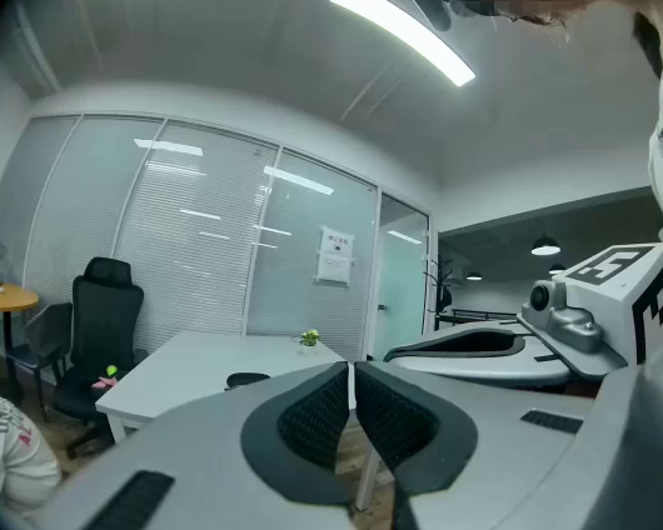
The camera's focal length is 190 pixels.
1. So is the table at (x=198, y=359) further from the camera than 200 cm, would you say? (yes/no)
No
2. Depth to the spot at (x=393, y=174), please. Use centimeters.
208.0 cm from the camera.
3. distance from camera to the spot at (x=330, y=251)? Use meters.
The camera is 1.641 m from the spot at (x=330, y=251).
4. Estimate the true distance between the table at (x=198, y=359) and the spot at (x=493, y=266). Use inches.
I get 191.4 in.
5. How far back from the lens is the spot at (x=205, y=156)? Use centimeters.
124.8 cm or so.
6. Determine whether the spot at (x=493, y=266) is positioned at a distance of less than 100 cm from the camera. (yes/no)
No
